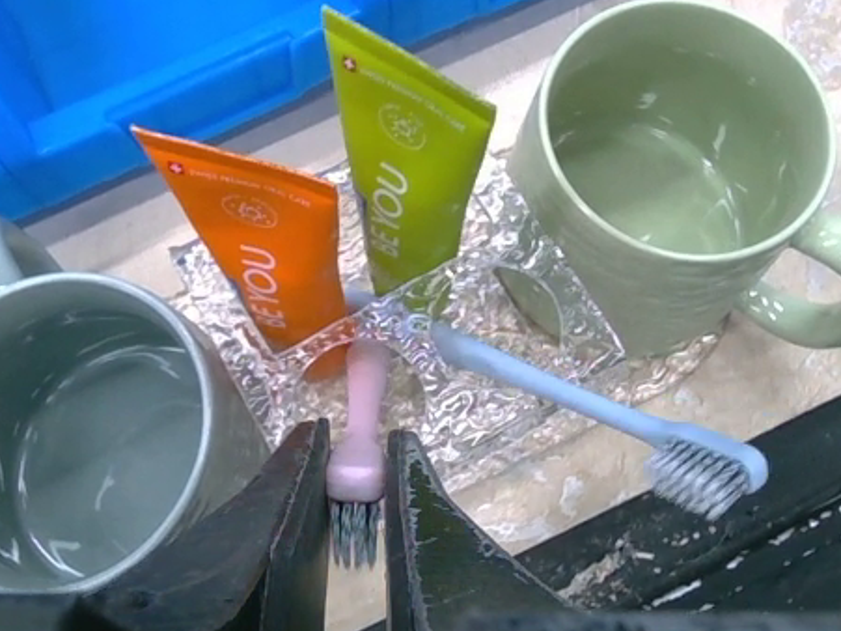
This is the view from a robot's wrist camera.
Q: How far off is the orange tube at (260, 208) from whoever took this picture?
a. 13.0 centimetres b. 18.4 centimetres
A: b. 18.4 centimetres
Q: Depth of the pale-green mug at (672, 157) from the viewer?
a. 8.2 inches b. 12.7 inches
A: b. 12.7 inches
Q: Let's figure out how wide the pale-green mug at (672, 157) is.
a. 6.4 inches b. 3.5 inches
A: b. 3.5 inches
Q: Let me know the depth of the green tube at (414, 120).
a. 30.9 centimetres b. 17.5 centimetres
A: b. 17.5 centimetres
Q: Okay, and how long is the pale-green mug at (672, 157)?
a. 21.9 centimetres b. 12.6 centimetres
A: b. 12.6 centimetres
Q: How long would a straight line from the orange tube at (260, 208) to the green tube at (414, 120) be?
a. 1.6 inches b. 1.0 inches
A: a. 1.6 inches
